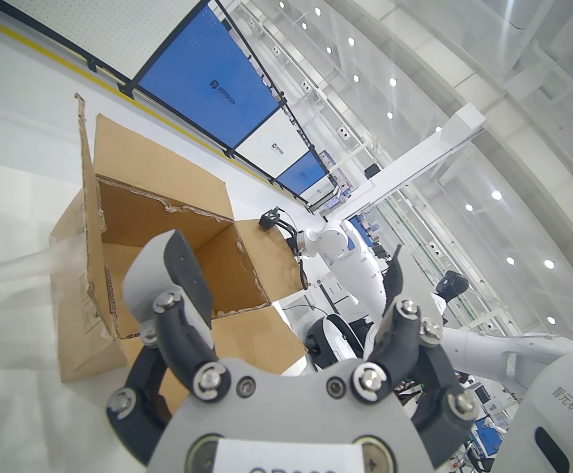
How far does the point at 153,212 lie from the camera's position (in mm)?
397

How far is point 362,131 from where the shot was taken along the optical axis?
24.388 feet

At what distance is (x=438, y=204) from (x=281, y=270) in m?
8.695

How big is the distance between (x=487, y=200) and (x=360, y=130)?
4.663 m

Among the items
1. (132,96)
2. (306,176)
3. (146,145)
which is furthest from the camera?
(306,176)

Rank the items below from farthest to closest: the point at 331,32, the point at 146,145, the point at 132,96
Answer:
the point at 331,32 → the point at 132,96 → the point at 146,145

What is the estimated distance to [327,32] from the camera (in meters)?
6.740

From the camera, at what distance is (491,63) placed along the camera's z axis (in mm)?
4740

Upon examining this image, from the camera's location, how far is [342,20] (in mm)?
6330

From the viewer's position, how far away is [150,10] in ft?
4.920

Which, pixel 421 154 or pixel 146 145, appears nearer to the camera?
pixel 146 145

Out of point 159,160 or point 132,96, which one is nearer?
point 159,160

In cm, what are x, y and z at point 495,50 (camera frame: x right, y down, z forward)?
(487.7, -446.7, 442.3)

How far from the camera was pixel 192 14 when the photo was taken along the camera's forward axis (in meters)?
1.659

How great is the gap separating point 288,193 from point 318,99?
3655mm

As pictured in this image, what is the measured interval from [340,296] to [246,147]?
107.29 inches

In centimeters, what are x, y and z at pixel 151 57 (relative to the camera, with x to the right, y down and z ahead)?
(-125.7, -159.8, 178.2)

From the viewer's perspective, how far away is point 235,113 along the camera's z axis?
2744 millimetres

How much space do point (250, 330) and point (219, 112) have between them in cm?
295.4

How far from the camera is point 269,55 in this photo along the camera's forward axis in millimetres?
6202

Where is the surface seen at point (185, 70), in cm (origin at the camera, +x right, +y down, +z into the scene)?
(-105.2, -164.8, 201.9)

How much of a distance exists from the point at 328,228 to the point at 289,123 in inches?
132.61

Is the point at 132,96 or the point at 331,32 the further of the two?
the point at 331,32
